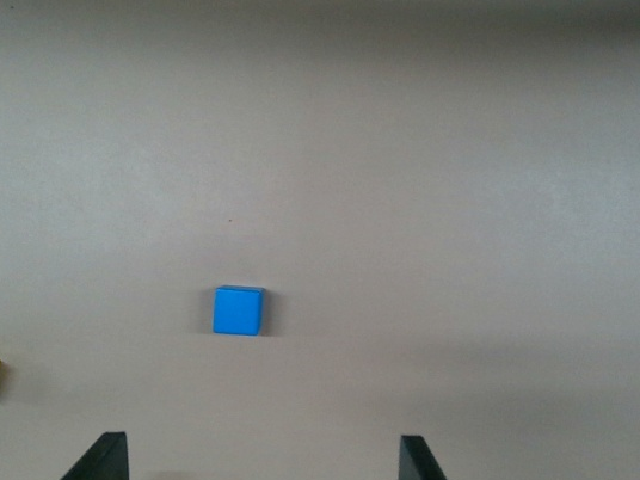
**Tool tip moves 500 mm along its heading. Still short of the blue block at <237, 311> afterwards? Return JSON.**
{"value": false}

